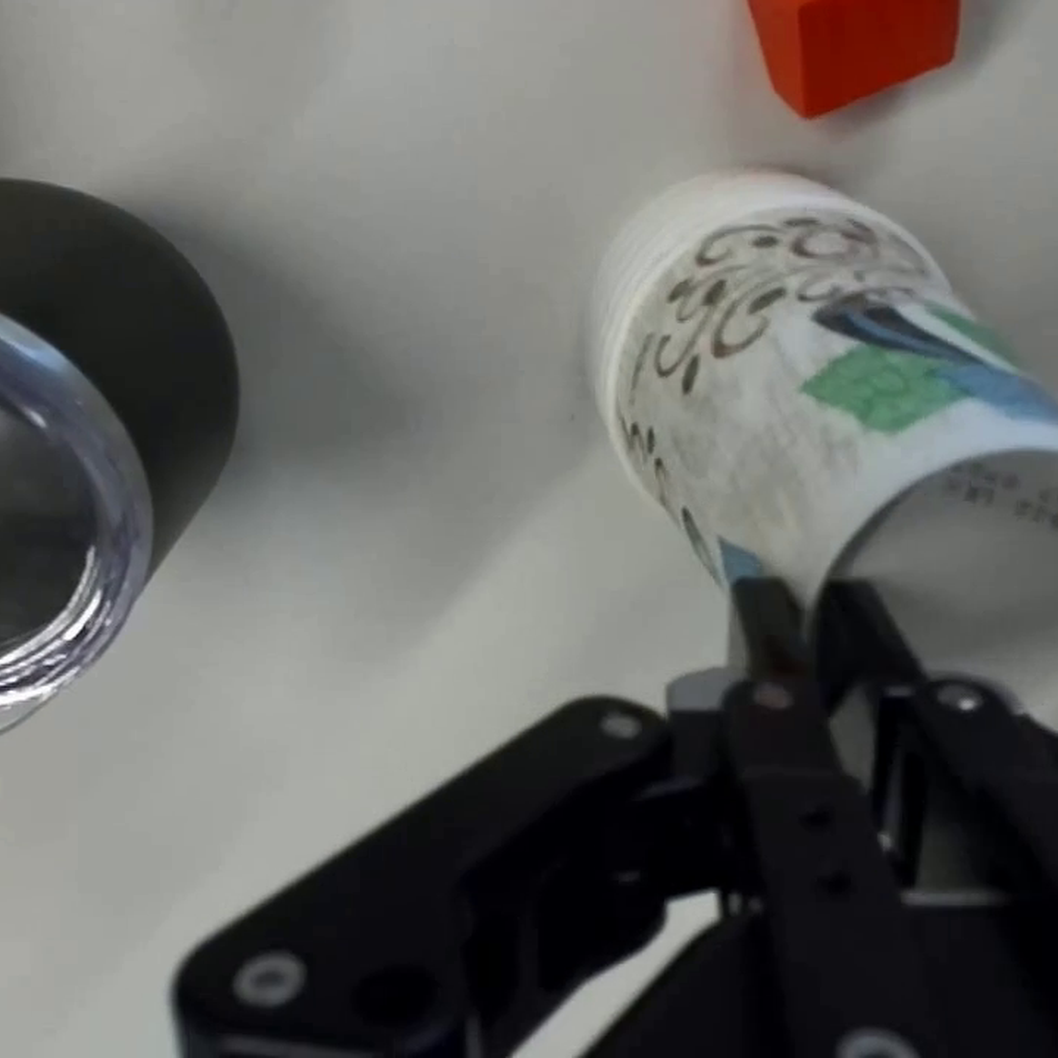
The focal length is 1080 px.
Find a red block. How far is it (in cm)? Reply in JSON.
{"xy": [847, 46], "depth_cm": 25.1}
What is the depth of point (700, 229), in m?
0.254
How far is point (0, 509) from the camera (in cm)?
18.7
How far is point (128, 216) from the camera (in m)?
0.256
